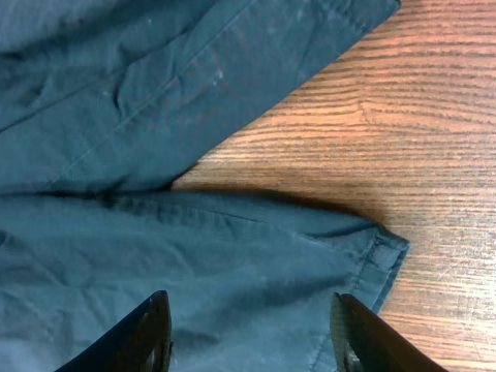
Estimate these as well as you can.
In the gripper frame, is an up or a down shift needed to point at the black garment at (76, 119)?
Up.

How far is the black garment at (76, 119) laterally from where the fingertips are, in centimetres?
9.0 cm to the left.

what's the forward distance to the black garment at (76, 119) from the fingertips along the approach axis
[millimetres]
91 mm.

